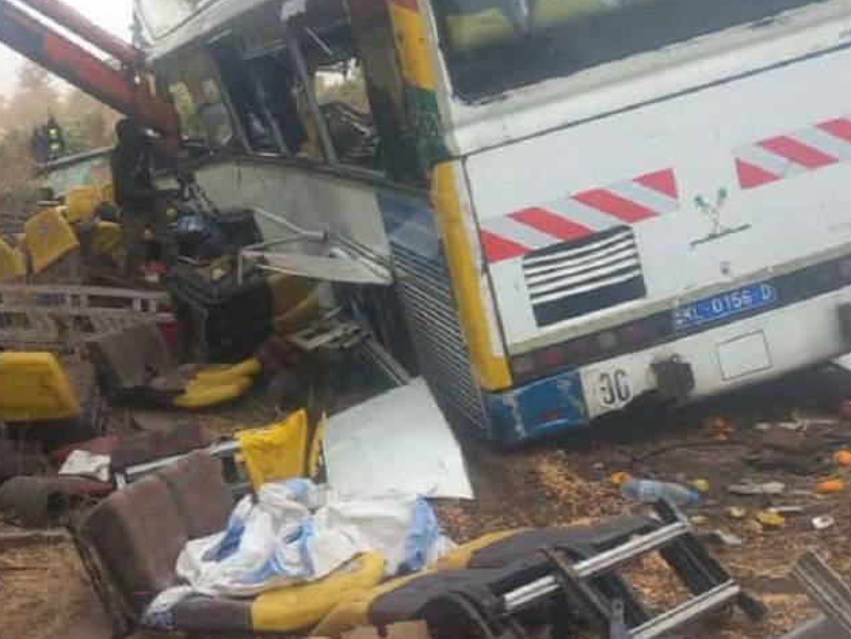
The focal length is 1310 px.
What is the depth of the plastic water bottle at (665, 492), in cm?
514.8
